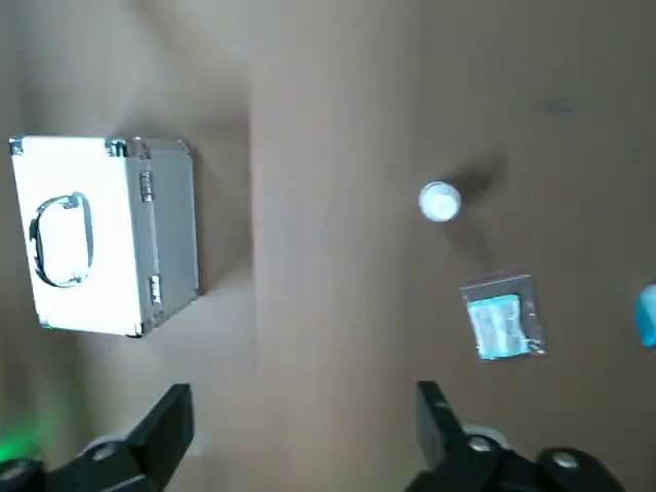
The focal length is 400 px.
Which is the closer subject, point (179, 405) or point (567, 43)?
point (179, 405)

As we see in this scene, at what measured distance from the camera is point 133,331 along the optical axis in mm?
497

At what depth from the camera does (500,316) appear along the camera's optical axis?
555mm

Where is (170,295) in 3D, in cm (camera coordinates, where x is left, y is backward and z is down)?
(22.2, -55.3, 6.7)

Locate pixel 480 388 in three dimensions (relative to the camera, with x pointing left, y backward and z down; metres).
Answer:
(-0.224, -0.586, 0.210)

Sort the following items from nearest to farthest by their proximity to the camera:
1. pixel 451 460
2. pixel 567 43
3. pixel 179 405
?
pixel 451 460 → pixel 179 405 → pixel 567 43

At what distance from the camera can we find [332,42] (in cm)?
51.9

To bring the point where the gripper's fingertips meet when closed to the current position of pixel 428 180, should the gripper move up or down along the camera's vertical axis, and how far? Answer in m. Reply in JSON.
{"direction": "up", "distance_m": 0.145}

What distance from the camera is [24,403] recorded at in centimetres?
77.2

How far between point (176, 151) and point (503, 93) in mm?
436

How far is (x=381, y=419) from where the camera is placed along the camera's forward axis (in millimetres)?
629

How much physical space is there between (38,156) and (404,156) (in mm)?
451

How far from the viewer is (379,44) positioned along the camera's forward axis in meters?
0.509

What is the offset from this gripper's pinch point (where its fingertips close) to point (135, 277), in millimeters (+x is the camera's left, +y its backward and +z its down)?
(227, -326, -19)

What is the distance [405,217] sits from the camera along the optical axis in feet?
1.808

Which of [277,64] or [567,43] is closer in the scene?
[567,43]

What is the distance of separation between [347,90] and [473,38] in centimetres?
16.6

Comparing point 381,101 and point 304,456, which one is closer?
point 381,101

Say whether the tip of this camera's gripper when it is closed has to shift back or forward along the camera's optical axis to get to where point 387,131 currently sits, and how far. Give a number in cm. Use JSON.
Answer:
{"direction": "forward", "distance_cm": 37.5}

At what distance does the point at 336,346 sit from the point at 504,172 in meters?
0.347

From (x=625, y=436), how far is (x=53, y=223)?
81.3 cm

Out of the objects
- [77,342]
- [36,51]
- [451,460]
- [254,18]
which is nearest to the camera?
[451,460]

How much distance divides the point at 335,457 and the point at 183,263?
406mm

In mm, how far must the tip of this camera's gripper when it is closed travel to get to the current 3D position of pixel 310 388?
517

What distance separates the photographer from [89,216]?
1.546 feet

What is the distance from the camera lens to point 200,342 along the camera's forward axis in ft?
2.175

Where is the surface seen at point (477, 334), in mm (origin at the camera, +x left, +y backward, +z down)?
(-212, -567, 125)
